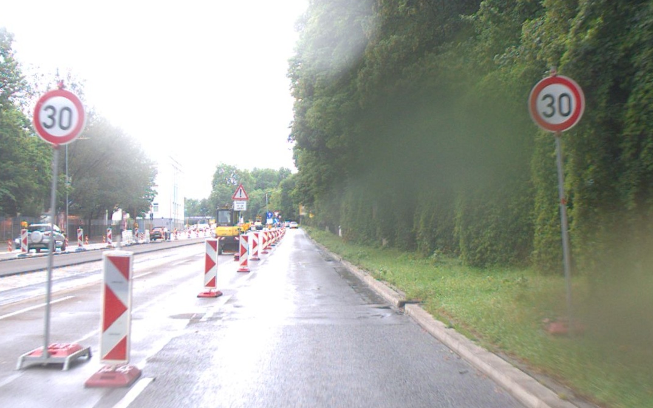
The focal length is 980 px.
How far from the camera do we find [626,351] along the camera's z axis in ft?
30.2

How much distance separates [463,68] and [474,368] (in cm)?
2337

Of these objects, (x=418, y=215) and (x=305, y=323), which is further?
(x=418, y=215)

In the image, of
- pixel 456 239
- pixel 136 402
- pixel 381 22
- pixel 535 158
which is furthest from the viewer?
pixel 381 22

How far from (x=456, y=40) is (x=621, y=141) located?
21.4 metres

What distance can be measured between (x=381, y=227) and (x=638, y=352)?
4558 centimetres

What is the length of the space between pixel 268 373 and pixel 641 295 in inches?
248

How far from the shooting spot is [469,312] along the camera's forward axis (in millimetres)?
14722

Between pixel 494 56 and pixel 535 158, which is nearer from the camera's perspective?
pixel 535 158

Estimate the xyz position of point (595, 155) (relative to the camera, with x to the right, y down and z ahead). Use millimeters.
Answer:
(4102, -701, 14920)

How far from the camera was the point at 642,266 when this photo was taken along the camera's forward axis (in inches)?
601

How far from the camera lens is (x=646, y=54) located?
47.4 ft

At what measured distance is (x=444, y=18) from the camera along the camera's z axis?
3685 cm

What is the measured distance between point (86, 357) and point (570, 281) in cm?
978

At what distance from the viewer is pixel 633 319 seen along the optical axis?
465 inches

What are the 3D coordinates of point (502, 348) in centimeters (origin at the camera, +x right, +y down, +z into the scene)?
(207, 162, 1149)

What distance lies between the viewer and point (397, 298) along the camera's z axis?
2100 centimetres

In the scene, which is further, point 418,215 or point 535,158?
point 418,215

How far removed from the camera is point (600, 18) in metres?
15.0

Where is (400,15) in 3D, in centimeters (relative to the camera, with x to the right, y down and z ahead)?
(273, -659, 3608)

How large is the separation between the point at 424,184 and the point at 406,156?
237cm

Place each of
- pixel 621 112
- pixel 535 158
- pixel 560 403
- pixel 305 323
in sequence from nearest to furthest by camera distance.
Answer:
1. pixel 560 403
2. pixel 621 112
3. pixel 305 323
4. pixel 535 158

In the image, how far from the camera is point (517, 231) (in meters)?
25.8
